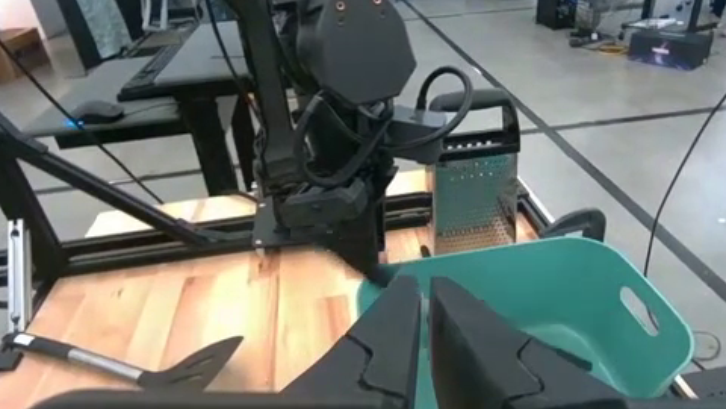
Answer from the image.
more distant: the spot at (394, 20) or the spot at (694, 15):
the spot at (694, 15)
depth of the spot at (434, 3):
21.4ft
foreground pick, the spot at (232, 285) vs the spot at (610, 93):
the spot at (232, 285)
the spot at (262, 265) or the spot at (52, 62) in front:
the spot at (262, 265)
